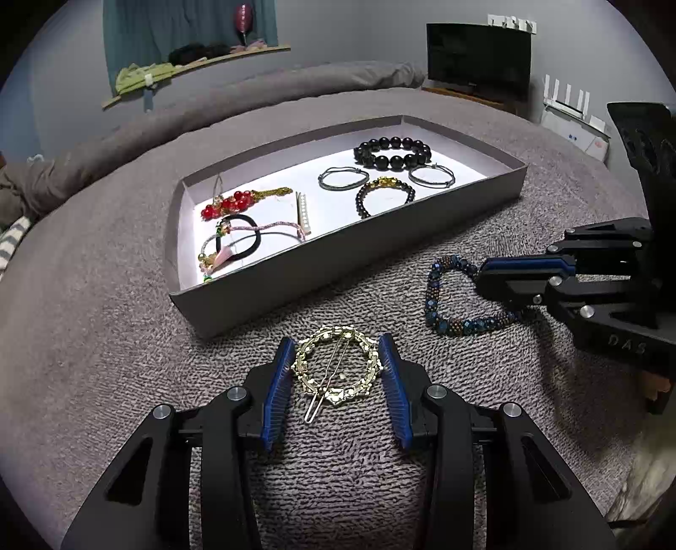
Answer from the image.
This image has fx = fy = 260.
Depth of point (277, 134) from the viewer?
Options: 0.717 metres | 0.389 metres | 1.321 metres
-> 0.389 metres
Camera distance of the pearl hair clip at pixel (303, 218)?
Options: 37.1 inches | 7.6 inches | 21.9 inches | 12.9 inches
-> 7.6 inches
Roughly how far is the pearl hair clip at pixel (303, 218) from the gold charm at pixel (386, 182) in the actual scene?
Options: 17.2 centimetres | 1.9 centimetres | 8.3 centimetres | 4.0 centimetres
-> 8.3 centimetres
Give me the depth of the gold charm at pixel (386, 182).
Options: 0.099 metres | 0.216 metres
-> 0.216 metres
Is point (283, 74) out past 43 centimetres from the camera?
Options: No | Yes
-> Yes
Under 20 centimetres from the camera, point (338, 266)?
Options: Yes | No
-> Yes
